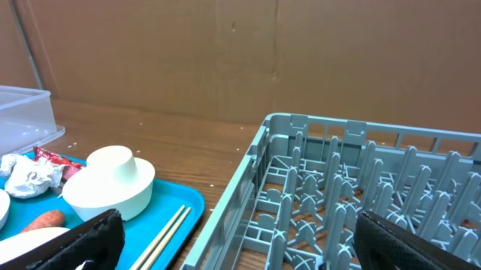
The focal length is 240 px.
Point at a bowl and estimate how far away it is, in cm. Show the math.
Pixel: (110, 184)
Edge pixels: (86, 165), (140, 212)
Size in the image = √((140 − 86)² + (212 − 165)²) = 72 px
Physical size ≈ 9.6 cm
Distance from the camera = focal length × physical size / size in the image = 240 × 9.6 / 72 = 32.0 cm
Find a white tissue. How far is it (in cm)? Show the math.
Pixel: (35, 175)
Edge pixels: (28, 197), (32, 161)
Size in the image = √((32 − 28)² + (197 − 161)²) = 36 px
Physical size ≈ 5.7 cm
Distance from the camera = focal length × physical size / size in the image = 240 × 5.7 / 36 = 38.0 cm
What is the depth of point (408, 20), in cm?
45.7
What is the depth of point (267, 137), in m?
0.406
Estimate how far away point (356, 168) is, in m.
0.413
